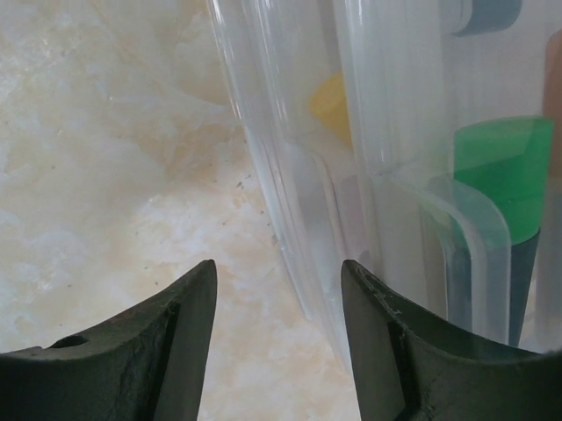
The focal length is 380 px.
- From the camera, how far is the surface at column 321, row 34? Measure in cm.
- 22.1 cm.
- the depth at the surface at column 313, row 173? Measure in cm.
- 24.6 cm.
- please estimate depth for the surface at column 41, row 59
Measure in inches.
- 7.2 in.
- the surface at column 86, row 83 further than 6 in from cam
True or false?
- True.
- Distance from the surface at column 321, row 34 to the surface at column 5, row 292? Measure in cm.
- 23.1 cm.
